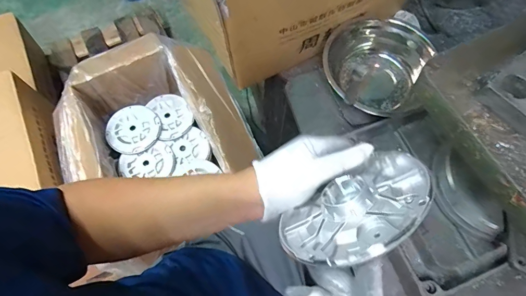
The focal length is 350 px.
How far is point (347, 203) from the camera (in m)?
0.289
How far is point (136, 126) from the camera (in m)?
0.908
